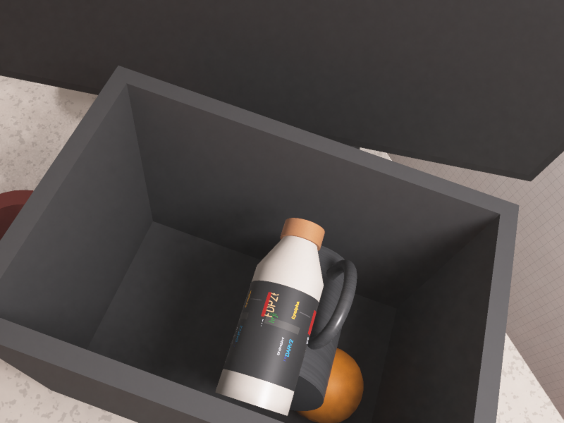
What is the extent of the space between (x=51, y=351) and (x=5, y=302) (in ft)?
0.18

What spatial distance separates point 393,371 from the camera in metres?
0.47

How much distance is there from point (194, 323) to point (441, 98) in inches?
12.41

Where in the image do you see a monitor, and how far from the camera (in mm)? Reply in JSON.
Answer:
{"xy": [328, 67], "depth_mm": 449}

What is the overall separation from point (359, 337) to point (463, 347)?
0.20 meters

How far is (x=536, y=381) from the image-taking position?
53.1 centimetres

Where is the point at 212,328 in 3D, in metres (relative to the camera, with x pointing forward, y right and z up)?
(0.509, -0.068, -0.115)

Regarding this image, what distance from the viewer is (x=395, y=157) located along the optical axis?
127.5 centimetres

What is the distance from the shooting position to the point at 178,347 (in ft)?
1.63

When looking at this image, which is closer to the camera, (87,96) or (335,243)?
(335,243)

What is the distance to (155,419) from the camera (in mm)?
365

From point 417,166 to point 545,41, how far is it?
818mm

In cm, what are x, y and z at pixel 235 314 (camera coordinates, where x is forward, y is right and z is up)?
(51.8, -4.7, -10.3)

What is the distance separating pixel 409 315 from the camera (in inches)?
19.11

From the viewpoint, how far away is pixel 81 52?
477 mm

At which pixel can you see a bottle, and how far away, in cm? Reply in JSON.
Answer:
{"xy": [276, 321], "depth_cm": 32.8}

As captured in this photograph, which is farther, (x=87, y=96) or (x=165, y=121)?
(x=87, y=96)

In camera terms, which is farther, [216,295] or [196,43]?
[216,295]

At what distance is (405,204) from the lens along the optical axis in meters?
0.38
